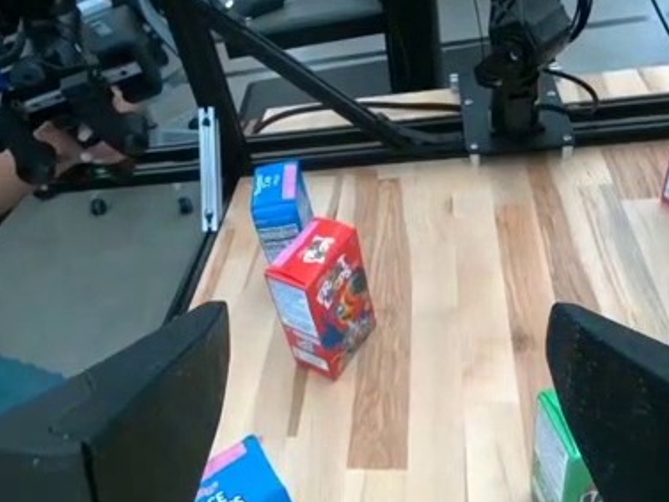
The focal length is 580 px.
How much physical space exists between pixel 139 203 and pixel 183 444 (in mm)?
2387

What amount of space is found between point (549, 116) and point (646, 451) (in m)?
0.688

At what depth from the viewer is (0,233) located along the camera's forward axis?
2.362 meters

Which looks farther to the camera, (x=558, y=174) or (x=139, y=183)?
(x=139, y=183)

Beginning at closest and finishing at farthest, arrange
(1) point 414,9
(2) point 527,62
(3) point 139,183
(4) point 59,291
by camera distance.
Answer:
(2) point 527,62, (3) point 139,183, (1) point 414,9, (4) point 59,291

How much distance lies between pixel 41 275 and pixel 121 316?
47.5 cm

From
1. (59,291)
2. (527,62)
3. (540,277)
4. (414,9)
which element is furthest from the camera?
(59,291)

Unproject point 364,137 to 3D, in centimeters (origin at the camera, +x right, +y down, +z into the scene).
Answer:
(4.0, -15.1, 75.8)

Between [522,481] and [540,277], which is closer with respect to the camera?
[522,481]

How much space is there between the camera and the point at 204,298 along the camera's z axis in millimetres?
617

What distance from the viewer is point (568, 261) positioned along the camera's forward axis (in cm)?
55.8

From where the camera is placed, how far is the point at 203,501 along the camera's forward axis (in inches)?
12.47

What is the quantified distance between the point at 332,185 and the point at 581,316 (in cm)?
63.8

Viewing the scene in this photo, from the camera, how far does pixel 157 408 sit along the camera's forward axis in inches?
2.94

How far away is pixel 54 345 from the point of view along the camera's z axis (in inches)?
71.43

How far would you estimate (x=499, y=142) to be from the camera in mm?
690

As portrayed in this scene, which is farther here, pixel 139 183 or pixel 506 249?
pixel 139 183

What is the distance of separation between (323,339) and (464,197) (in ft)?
0.911

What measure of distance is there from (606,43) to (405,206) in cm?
243.7

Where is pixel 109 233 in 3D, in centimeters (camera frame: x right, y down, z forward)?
(-86.4, -6.9, 221.1)

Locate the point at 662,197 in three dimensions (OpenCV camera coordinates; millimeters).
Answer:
(344, -56, 594)

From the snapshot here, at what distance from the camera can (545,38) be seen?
23.53 inches

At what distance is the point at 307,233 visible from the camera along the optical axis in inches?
18.40
